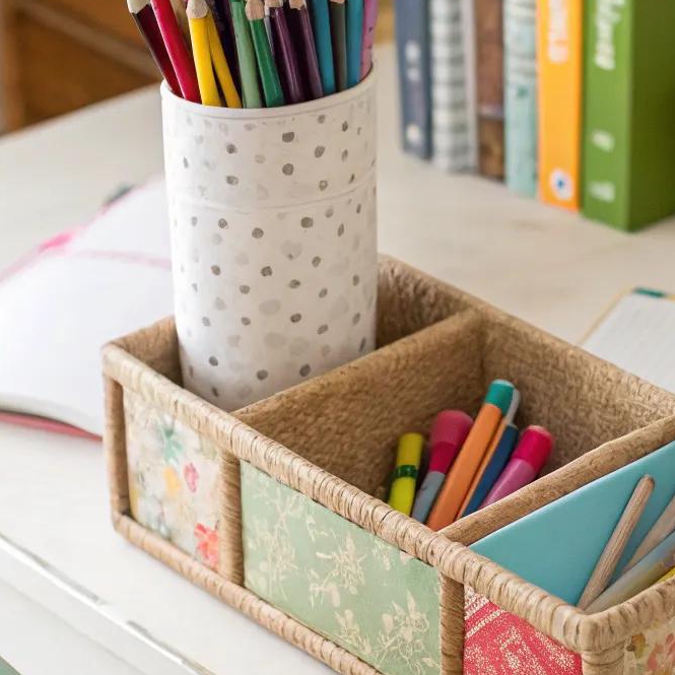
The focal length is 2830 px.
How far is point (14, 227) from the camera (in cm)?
161.1
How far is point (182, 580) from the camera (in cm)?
128.3
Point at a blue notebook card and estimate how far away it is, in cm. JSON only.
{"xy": [590, 523], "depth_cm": 118.0}
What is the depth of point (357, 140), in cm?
127.9
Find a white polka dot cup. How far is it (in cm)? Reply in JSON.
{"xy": [270, 239], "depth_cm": 126.8}
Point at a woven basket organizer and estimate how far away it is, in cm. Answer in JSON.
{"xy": [465, 607], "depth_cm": 114.0}
